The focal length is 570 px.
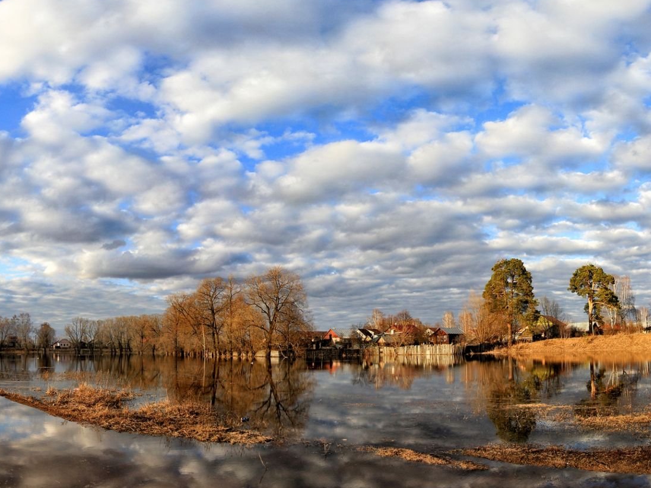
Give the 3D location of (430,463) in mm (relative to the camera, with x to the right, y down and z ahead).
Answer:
(2811, 5831, 15151)

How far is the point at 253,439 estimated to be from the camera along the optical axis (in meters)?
19.0

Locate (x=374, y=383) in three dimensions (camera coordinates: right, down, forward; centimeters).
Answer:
(377, 1047, 4304)

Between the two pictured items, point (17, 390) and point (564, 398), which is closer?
point (564, 398)

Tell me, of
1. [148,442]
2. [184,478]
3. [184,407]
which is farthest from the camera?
[184,407]

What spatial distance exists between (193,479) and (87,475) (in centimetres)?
279

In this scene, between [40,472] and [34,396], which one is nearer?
[40,472]

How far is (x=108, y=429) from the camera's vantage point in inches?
856

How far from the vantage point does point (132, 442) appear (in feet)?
63.1

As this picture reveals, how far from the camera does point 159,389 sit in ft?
128

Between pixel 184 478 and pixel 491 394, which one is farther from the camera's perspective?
pixel 491 394

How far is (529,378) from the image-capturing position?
42218mm

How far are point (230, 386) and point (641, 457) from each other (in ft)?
102

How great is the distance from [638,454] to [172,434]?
575 inches

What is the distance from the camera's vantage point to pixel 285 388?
3884 cm

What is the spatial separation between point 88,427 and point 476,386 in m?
23.7

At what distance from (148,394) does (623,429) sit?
27188mm

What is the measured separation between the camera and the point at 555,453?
51.1 ft

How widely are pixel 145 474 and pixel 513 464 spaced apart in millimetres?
9348

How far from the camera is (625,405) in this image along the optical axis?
24822 mm

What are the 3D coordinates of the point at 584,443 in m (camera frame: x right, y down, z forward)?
(7.87, 6.05, 16.90)

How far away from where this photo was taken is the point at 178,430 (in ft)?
68.5

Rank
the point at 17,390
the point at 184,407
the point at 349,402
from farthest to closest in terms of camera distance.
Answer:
the point at 17,390 > the point at 349,402 > the point at 184,407
